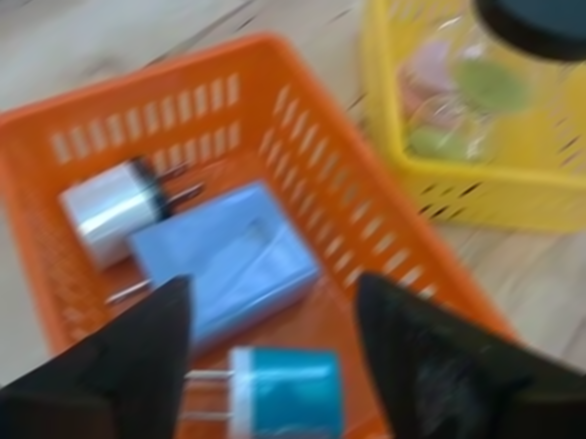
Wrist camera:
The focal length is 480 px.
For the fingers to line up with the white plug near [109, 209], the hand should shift 0.056m left.
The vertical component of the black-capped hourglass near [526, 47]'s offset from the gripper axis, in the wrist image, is 0.054m up.
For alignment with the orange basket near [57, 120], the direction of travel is left.
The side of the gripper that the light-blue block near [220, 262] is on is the left.
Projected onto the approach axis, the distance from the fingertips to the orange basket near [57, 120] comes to 0.068m.
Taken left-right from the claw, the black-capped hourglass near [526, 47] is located 0.072m right.
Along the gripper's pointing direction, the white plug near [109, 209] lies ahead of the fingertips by 0.065m.
